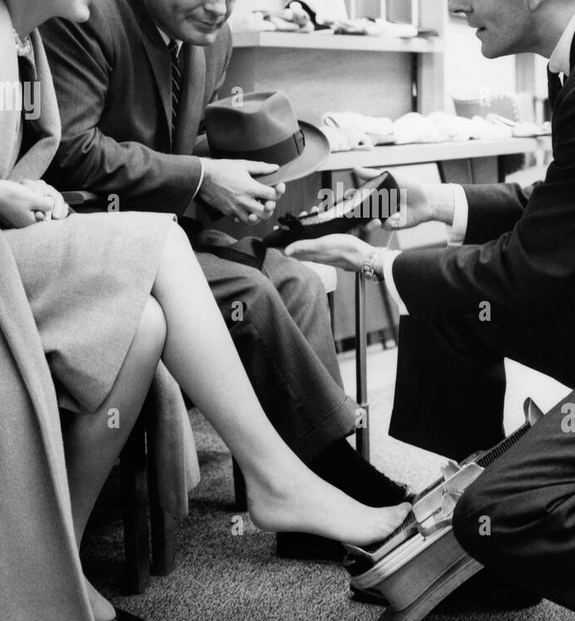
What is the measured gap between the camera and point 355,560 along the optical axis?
80.5 inches

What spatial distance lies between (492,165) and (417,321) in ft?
8.60

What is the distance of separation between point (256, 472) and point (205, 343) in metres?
0.24

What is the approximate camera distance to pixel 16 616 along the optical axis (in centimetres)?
175

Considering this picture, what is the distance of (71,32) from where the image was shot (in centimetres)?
248

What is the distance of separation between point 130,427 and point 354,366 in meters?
2.11

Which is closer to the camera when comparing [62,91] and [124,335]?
[124,335]

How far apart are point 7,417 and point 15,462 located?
0.22 feet

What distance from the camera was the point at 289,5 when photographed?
3.80m

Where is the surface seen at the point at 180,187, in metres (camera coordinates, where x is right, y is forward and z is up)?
(-0.22, 2.49, 0.26)

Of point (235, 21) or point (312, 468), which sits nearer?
point (312, 468)

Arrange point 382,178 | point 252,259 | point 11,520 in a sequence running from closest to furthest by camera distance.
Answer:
point 11,520 < point 382,178 < point 252,259

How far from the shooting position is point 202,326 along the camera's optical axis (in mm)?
1960

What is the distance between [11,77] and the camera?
6.20ft

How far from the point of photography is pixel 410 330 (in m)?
2.09

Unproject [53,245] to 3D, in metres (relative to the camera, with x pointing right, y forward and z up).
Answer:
(-0.37, 1.89, 0.10)

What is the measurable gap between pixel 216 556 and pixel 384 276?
2.37ft

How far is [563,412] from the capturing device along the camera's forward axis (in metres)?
1.69

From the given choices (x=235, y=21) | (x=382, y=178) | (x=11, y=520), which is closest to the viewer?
(x=11, y=520)

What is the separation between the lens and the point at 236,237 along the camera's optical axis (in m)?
3.17

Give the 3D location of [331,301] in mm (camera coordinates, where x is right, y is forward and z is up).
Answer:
(141, 3798, 30)

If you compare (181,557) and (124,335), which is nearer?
(124,335)

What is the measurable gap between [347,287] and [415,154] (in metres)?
0.57
